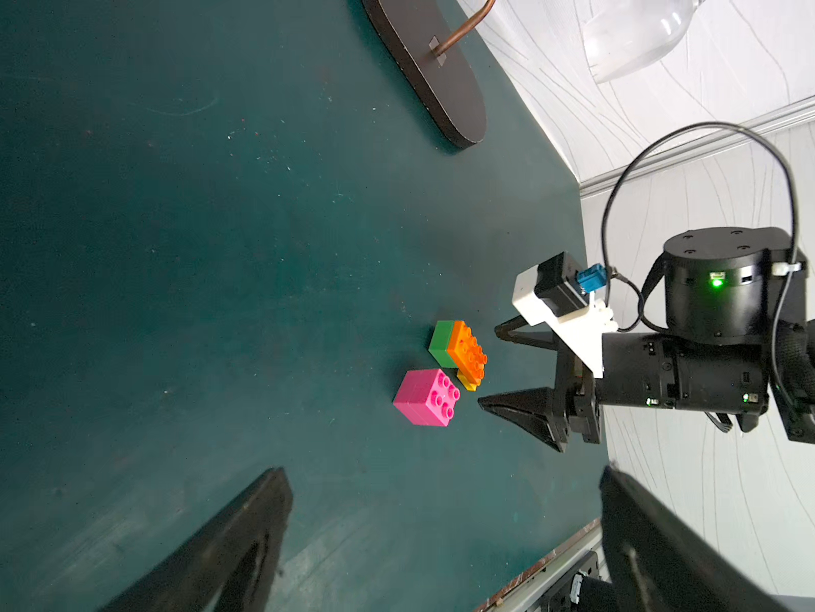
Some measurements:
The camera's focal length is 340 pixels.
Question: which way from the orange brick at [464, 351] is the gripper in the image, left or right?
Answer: Left.

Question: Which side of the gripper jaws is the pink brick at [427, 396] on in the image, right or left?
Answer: Left.

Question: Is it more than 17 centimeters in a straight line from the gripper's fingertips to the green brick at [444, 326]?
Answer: Yes.

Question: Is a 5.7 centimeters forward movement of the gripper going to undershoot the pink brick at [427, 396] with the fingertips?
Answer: Yes.

